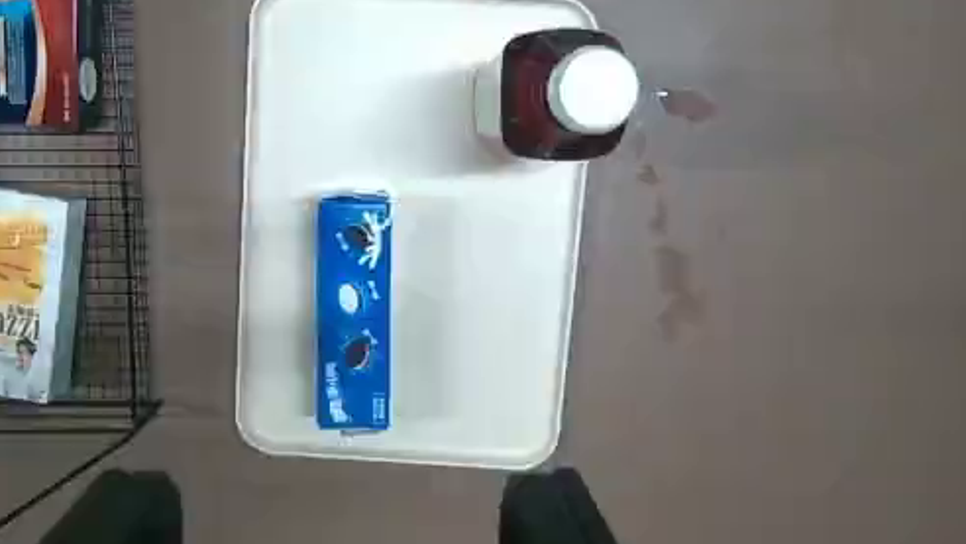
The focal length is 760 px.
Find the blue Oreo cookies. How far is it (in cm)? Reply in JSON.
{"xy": [354, 313], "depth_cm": 55.2}
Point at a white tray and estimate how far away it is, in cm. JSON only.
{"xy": [407, 85], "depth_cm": 58.7}
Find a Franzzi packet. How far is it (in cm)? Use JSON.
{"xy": [0, 293], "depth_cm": 56.7}
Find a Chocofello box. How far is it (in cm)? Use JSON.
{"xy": [0, 6], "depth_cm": 52.5}
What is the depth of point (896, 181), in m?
0.597
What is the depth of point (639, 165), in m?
0.596
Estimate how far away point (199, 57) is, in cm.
58.6
